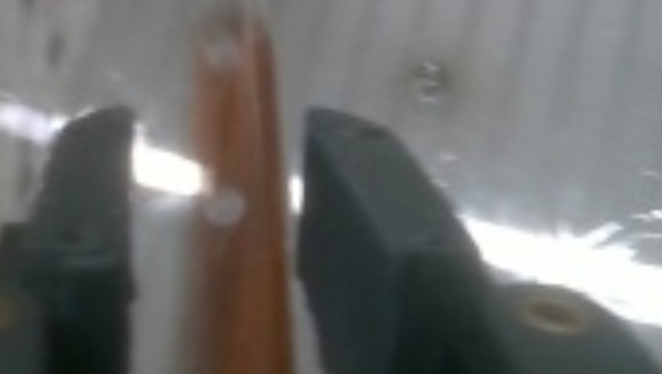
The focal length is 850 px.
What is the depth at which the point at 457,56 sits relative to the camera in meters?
0.186

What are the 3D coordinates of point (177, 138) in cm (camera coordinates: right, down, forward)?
(-3.3, -1.0, 17.7)

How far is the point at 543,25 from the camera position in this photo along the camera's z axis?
0.188 metres

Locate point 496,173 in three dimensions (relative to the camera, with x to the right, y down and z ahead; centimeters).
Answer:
(3.1, -0.3, 17.9)

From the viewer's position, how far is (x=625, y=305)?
173 millimetres

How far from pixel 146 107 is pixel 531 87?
0.261ft

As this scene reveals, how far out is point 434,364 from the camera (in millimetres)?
77

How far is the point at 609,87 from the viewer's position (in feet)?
0.603

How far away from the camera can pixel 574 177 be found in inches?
7.05

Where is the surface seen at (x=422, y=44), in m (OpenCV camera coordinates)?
(0.019, -0.030, 0.187)

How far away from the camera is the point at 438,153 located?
17.9 cm

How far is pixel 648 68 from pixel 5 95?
13.4 centimetres

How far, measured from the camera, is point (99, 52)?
0.597ft

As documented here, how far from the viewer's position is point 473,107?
183 millimetres

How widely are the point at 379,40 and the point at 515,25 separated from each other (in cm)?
2.8
